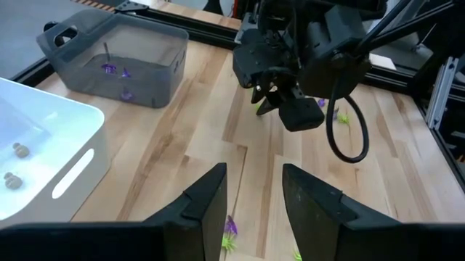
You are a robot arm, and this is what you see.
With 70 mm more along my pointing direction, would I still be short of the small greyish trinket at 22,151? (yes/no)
Yes.
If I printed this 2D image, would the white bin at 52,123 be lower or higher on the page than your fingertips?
Higher.
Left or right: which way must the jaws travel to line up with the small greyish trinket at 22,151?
left
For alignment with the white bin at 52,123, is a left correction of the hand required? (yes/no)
Yes.
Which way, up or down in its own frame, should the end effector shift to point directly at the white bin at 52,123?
down
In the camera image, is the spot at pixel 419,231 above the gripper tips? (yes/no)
No.
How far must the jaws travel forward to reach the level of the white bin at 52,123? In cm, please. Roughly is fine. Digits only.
19
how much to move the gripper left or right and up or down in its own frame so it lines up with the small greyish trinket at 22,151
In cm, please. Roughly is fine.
27 left, 6 down
